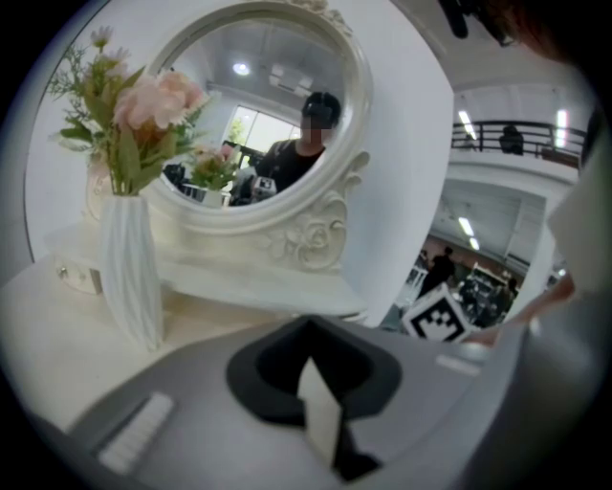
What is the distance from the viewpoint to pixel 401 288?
24.84 inches

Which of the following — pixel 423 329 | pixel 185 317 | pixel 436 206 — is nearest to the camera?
pixel 423 329

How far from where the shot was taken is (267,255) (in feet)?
1.011

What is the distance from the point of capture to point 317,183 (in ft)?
0.902

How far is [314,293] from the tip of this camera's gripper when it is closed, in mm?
180

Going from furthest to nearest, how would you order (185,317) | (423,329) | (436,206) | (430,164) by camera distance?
(436,206) > (430,164) > (185,317) > (423,329)

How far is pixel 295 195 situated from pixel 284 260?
146 millimetres

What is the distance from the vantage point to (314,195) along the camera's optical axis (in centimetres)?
28.3

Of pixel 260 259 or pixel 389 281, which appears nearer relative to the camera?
pixel 260 259

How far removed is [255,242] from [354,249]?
28.9 centimetres

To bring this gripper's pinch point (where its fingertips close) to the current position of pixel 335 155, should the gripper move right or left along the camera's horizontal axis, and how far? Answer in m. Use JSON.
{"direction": "right", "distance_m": 0.049}

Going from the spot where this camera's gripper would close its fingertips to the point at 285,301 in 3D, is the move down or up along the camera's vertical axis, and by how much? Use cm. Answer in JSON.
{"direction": "down", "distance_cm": 4.3}

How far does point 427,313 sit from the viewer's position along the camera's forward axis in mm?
128

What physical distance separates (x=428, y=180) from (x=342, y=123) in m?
0.460

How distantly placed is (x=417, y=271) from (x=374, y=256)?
197.92 inches

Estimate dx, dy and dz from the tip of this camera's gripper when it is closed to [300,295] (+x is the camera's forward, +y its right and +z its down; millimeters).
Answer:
(153, -21, 42)

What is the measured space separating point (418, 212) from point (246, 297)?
25.37 inches

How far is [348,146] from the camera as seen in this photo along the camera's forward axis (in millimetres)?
266

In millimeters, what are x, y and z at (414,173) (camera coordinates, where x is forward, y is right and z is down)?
(416, 382, -255)

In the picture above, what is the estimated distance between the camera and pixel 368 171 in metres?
0.356

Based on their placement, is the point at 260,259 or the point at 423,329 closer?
the point at 423,329

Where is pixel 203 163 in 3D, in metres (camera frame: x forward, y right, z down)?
(0.306, -0.280, -0.219)

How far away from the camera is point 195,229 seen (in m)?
0.230

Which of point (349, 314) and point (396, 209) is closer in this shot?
point (349, 314)

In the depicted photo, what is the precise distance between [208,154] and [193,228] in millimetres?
231

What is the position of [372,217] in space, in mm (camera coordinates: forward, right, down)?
(415, 198, -83)

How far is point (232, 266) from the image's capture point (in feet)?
0.891
